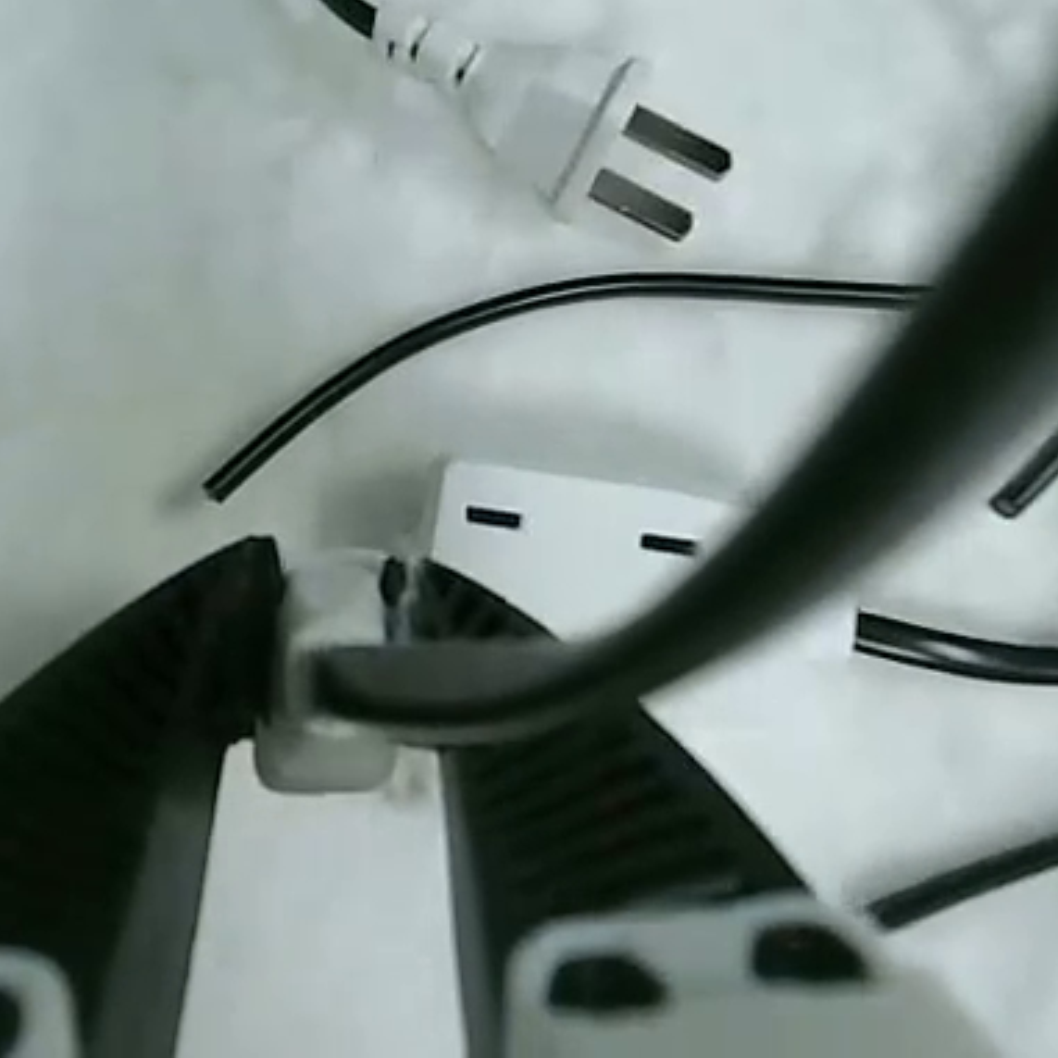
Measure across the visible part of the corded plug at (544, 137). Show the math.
True span ≈ 2.1 cm
Edges: (534, 190), (562, 48)
Span in the image = √((562 - 534)² + (190 - 48)²) = 145 px
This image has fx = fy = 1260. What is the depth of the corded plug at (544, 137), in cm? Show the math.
Depth = focal length · true span / span in the image = 1260 · 2.1 / 145 = 18.2 cm
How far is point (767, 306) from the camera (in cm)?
18.4
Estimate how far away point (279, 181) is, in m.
0.192
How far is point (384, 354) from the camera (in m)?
0.183
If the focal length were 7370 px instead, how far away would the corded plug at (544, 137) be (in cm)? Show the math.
Depth = focal length · true span / span in the image = 7370 · 2.1 / 145 = 106.7 cm
